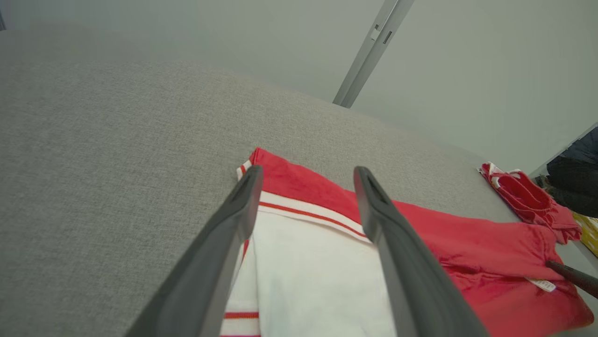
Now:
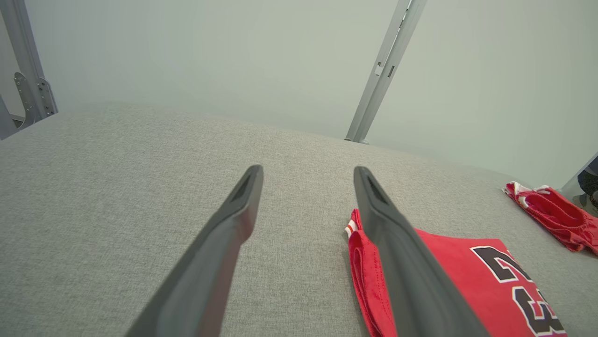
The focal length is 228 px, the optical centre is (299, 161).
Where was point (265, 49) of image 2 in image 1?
out of view
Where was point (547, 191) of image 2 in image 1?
[519, 174]
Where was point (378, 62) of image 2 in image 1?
[376, 25]
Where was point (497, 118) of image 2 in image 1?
[482, 102]
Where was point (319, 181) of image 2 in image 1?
[302, 139]
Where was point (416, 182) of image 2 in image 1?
[399, 151]
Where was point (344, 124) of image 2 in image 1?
[334, 86]
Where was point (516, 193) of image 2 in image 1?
[491, 173]
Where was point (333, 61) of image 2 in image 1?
[329, 16]
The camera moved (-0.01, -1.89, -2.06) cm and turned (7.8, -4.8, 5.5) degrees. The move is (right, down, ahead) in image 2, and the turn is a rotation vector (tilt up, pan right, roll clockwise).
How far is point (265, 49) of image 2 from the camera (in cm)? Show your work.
Same point in image 1: out of view, so can't triangulate
Depth by eye ≈ 63.7 cm
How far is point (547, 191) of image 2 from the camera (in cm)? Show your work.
Same point in image 1: (519, 174)
Lens distortion: too large to triangulate
Depth by eye ≈ 40.8 cm
